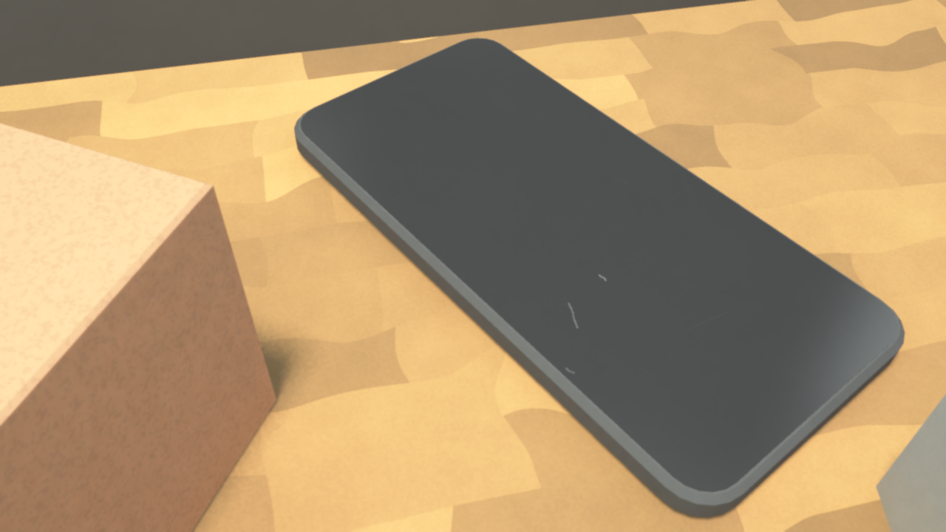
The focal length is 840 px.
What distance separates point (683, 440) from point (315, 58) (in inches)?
6.71

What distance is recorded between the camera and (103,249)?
0.125m

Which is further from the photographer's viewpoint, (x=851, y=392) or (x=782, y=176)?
(x=782, y=176)

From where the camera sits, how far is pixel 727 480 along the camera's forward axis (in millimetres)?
162

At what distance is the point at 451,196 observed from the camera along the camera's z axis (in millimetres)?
214

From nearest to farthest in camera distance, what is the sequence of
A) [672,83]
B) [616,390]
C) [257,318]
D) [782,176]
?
[616,390]
[257,318]
[782,176]
[672,83]

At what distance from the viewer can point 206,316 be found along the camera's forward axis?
145mm

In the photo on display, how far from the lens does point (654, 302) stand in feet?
0.627

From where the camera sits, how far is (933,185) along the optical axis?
23.1cm

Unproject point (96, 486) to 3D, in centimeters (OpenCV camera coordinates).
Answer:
(-5.7, 3.4, 12.8)

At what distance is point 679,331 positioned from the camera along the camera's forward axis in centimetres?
18.6

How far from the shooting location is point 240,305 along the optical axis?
15.5cm

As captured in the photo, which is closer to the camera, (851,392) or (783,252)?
(851,392)

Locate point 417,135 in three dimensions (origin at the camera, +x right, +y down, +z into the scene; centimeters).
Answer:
(-1.5, -3.6, 23.1)

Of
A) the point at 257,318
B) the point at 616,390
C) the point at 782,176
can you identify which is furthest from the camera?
the point at 782,176

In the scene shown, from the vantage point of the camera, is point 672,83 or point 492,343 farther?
point 672,83

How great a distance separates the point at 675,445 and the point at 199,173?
0.145 m

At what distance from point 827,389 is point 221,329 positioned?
0.401ft

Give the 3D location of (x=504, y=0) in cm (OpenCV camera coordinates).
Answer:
(2.1, -18.0, 57.3)

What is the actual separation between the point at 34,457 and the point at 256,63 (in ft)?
0.586

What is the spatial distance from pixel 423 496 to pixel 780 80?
17.7 cm

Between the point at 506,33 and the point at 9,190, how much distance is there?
0.594ft

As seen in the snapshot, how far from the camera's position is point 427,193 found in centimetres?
21.5
